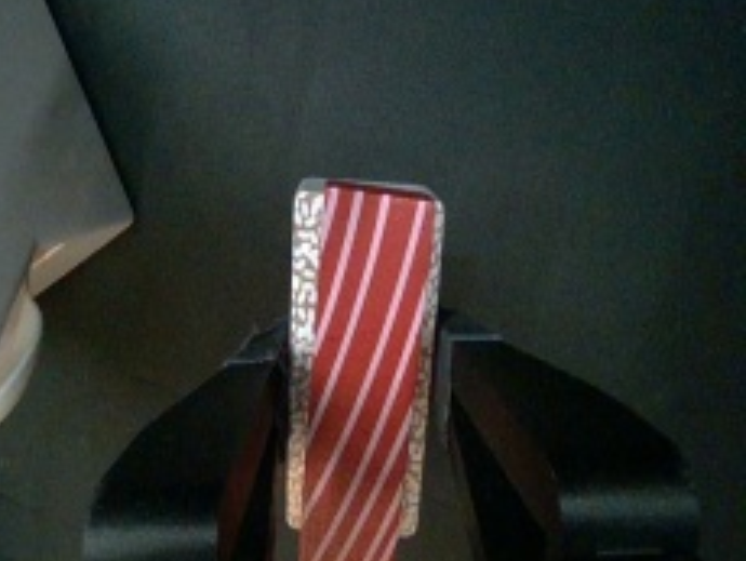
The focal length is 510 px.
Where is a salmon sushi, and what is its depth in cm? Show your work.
Location: (368, 429)
Opposite edges: (294, 379), (430, 386)
Apparent size = √((430 − 294)² + (386 − 379)²) = 136 px
True size ≈ 3.3 cm
Distance = focal length × true size / apparent size = 510 × 3.3 / 136 = 12.4 cm
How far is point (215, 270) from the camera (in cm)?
20.7
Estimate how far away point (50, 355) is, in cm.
21.7
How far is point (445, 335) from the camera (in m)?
0.120
